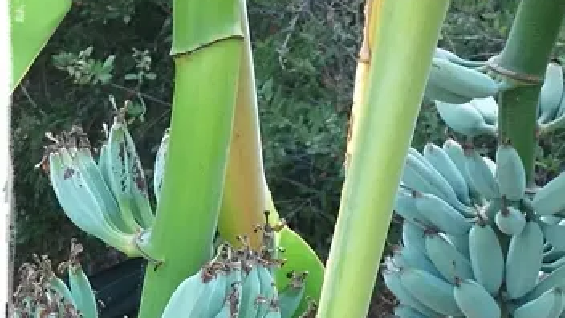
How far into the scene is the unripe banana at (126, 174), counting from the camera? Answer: 1.63 m
